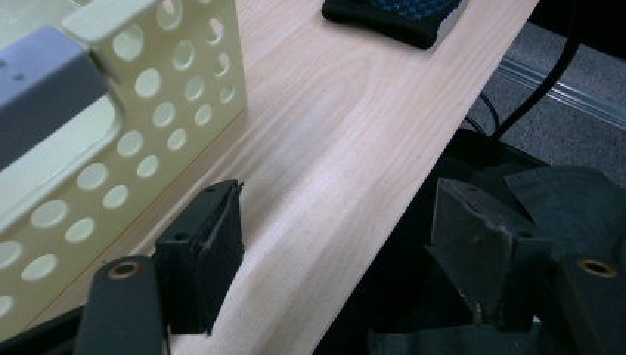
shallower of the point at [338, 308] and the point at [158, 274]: point at [158, 274]
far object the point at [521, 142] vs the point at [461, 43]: point at [521, 142]
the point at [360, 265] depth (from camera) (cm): 12.4
